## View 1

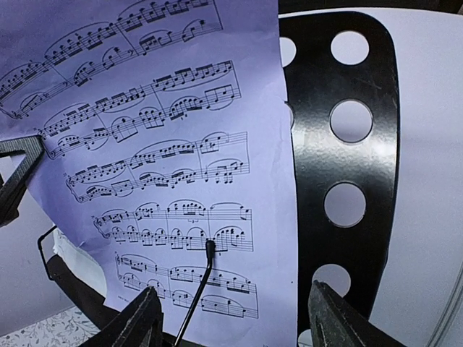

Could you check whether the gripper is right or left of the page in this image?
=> Right.
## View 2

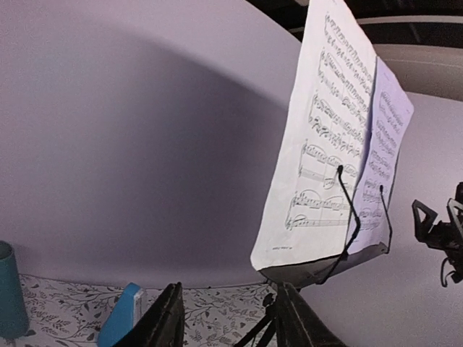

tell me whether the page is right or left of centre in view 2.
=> Right.
